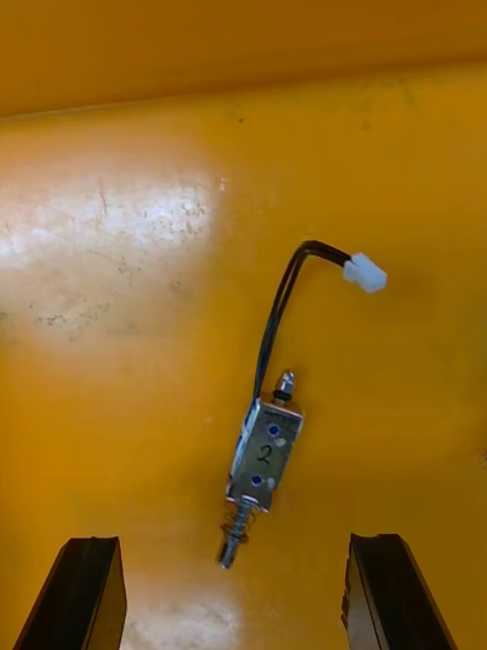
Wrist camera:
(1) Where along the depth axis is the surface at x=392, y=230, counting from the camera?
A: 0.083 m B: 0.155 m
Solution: B: 0.155 m
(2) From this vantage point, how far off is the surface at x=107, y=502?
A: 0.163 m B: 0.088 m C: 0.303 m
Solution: A: 0.163 m
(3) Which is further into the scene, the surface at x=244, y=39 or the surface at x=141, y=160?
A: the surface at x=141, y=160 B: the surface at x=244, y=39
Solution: A: the surface at x=141, y=160
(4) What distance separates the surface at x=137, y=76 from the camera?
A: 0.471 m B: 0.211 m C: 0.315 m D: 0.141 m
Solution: D: 0.141 m
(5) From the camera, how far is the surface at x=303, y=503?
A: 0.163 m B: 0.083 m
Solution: A: 0.163 m
